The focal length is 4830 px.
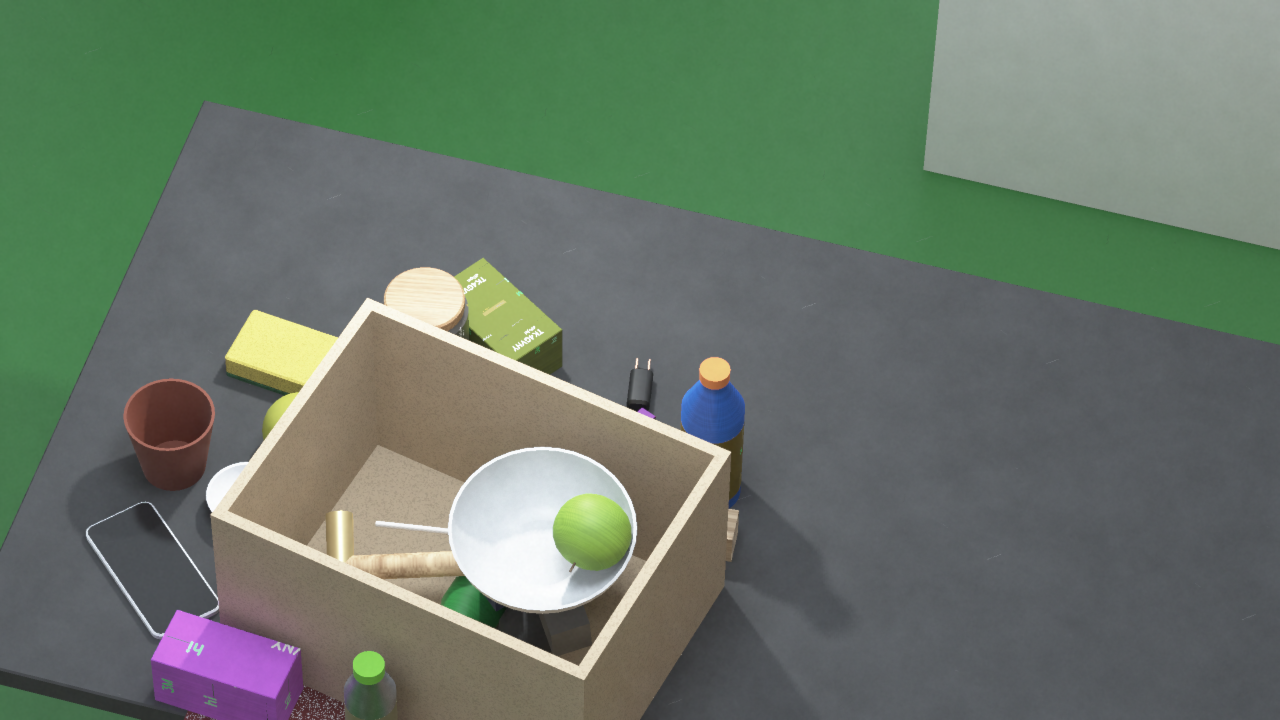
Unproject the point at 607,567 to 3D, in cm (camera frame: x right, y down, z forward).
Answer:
(-3.1, 19.7, 459.3)

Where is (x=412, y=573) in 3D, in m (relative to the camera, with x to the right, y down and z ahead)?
(-0.222, 0.208, 4.709)

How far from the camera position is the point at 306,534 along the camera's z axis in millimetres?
4796

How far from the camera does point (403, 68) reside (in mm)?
6267

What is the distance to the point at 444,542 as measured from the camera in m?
4.82

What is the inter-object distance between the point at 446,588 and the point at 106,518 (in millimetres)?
351

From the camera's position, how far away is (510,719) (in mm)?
4567

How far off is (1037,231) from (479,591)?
1.60 meters

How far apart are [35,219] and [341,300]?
1185 mm

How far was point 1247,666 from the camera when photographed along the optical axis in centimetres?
474.2

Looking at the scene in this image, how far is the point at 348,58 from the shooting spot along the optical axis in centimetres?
627.6

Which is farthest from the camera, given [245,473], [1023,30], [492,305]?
[1023,30]

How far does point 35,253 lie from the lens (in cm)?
606.4

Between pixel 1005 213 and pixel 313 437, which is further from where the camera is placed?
pixel 1005 213

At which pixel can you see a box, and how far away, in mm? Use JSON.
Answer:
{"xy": [225, 671], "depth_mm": 4634}

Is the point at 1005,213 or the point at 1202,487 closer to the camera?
the point at 1202,487

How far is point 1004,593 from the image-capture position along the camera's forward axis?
15.722 ft

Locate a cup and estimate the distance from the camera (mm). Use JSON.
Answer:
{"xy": [170, 431], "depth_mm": 4879}

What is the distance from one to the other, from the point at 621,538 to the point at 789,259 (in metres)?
0.58
